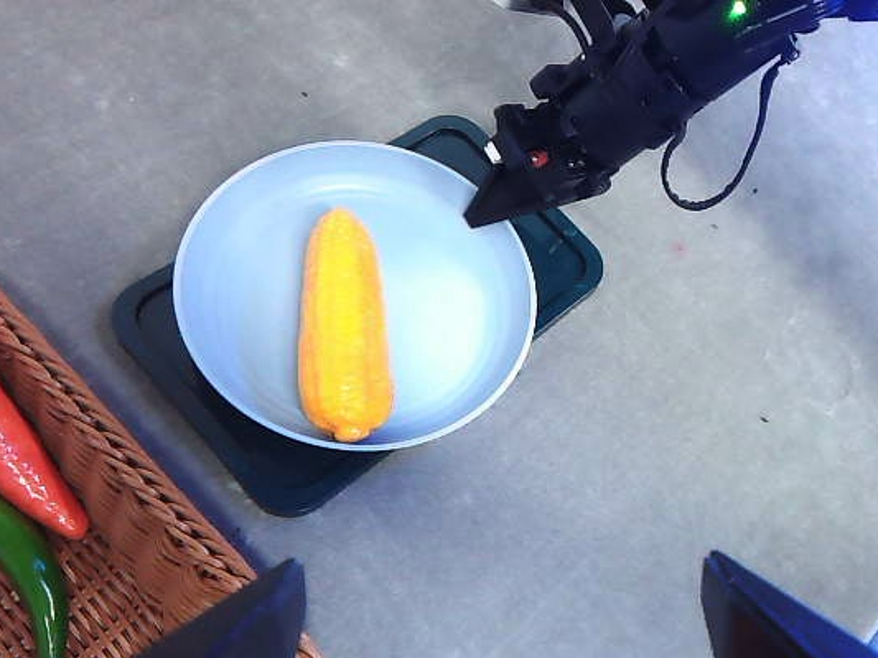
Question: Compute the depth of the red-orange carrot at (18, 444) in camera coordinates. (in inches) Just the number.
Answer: 13.5

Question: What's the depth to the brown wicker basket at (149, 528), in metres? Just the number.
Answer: 0.332

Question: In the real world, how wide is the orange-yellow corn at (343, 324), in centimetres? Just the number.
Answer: 4.6

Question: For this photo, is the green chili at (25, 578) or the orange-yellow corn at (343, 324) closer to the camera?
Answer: green chili

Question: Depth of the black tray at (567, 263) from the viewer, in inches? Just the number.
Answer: 19.9

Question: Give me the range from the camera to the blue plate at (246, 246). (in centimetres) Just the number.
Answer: 44.1

